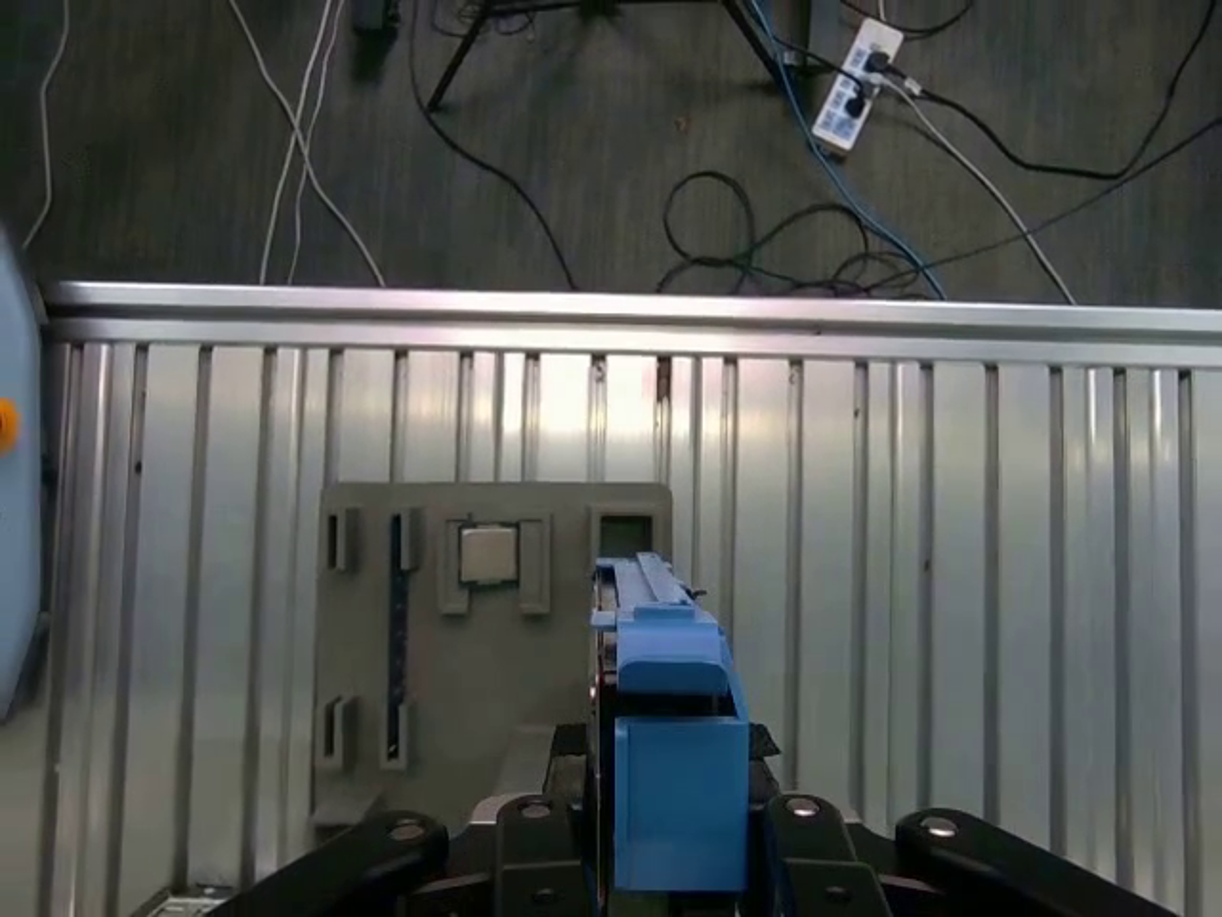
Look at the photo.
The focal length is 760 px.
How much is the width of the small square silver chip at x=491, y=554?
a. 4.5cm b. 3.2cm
b. 3.2cm
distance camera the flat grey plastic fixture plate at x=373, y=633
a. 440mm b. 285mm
a. 440mm
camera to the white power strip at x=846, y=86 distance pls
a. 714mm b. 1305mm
b. 1305mm
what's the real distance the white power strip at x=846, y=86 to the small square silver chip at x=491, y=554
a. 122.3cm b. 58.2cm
a. 122.3cm
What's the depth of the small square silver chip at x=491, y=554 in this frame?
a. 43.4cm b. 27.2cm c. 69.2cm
a. 43.4cm
